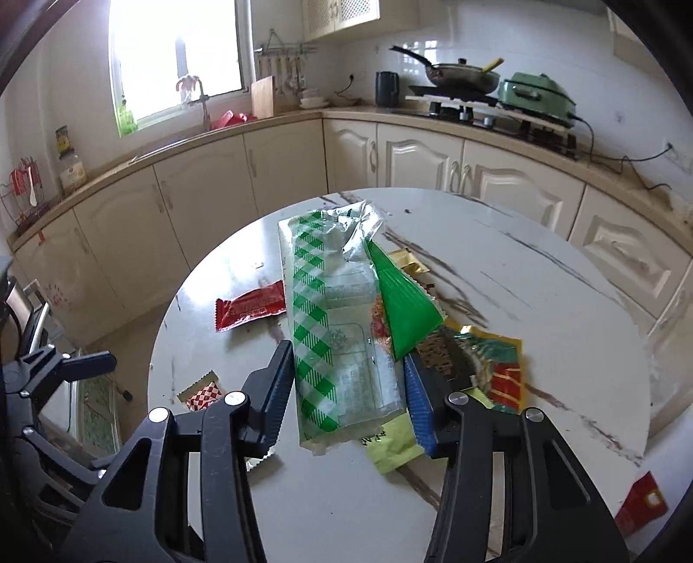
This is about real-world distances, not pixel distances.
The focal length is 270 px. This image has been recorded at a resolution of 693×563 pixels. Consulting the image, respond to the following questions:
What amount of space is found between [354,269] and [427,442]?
0.255 ft

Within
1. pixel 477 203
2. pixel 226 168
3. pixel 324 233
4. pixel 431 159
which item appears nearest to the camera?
pixel 324 233

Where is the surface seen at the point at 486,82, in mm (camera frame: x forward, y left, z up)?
(713, -551, 756)

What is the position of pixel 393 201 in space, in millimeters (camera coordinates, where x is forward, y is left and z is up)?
(422, -82, 127)

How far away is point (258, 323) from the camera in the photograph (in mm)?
236

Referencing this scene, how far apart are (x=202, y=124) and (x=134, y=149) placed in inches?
17.80

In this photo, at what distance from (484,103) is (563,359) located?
38.94 inches

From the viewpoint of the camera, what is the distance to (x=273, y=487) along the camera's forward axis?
0.413ft

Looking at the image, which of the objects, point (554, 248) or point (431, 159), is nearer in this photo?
point (554, 248)

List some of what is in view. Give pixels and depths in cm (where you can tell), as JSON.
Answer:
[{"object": "green wrapper", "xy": [403, 312], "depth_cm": 10.6}, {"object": "green-checked clear bag", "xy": [320, 312]}]

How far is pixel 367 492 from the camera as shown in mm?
124

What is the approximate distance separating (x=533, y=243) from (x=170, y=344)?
476mm

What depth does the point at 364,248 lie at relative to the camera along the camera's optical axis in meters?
0.13

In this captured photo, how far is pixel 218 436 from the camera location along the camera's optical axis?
0.06 m

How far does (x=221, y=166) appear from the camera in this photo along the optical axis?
3.468ft

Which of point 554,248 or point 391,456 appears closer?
point 391,456

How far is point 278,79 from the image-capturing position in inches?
55.90

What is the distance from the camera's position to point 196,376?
191 mm
